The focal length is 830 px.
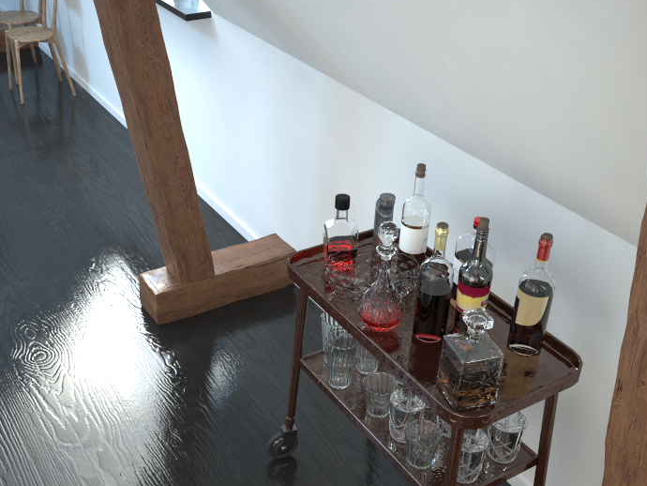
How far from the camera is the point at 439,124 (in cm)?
232

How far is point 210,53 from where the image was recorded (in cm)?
362

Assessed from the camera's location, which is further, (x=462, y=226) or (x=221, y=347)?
(x=221, y=347)

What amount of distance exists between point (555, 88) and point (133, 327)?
2.10 metres

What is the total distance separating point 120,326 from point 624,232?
196cm

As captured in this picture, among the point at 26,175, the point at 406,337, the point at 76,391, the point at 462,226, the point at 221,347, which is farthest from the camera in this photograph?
the point at 26,175

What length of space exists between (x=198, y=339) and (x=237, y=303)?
27cm

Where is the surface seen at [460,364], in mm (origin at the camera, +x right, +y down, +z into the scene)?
(284, 252, 1724)

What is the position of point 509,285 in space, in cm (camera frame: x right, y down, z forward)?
(52, 12, 235)

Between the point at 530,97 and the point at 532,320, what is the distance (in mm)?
536

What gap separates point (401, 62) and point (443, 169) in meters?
0.47

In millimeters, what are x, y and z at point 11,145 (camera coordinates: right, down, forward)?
(-1717, -534, 4553)

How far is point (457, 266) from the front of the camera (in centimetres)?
207

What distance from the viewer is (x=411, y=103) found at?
7.74 ft

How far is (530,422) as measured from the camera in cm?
242

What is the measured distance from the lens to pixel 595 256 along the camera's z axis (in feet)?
6.73

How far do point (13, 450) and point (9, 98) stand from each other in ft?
10.4

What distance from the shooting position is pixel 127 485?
97.9 inches

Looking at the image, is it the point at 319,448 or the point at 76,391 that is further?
the point at 76,391

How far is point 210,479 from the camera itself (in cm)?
252

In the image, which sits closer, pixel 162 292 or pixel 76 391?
pixel 76 391

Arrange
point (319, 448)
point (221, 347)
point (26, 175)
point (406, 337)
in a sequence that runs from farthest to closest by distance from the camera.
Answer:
point (26, 175) → point (221, 347) → point (319, 448) → point (406, 337)

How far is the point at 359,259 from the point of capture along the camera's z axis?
2201 mm
